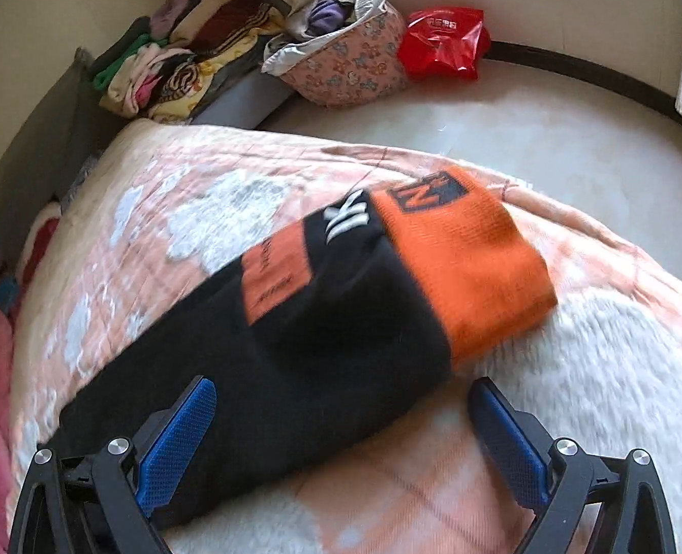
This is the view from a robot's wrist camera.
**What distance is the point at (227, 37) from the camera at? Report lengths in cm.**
99.3 cm

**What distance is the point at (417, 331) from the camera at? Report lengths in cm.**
8.7 cm

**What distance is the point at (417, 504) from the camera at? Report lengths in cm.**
7.7 cm

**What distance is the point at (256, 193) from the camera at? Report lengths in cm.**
19.7 cm

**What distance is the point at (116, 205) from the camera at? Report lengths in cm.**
41.1 cm

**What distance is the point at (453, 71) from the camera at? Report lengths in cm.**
84.8 cm

